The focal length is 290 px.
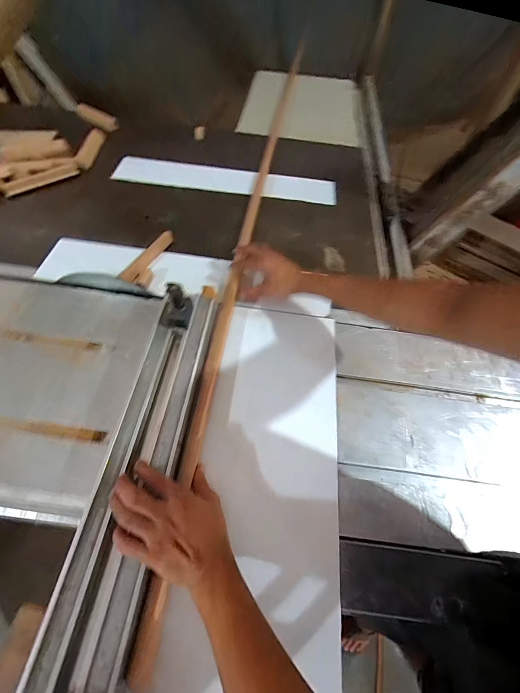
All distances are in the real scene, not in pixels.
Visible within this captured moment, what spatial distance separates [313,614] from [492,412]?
17.18 inches

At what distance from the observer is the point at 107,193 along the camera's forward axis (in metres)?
0.754

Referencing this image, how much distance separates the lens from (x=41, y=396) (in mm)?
463

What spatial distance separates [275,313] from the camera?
57.5 centimetres

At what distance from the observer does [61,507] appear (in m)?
0.407

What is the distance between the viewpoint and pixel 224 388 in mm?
483

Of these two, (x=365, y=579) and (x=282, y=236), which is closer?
(x=365, y=579)

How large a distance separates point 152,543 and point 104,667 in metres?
0.109

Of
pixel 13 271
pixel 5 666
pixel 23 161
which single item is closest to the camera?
pixel 5 666

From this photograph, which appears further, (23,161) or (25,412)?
(23,161)

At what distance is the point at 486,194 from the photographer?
672 millimetres

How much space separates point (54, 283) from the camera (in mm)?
576

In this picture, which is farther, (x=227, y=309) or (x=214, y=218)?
(x=214, y=218)

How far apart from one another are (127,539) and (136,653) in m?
0.123

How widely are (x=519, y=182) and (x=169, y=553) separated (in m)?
0.961

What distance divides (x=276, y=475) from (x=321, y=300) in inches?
12.57

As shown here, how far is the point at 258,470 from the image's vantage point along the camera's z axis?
0.429 metres

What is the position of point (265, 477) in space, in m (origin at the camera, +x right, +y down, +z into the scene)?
(0.008, 0.192, 0.426)

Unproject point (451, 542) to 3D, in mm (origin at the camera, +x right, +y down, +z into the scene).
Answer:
(261, 268, 396)

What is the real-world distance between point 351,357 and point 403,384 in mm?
102

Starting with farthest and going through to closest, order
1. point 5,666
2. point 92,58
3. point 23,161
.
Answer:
point 92,58, point 23,161, point 5,666

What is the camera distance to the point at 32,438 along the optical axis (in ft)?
1.397

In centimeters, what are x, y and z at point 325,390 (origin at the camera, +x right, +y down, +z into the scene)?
(11.3, 7.6, 50.5)
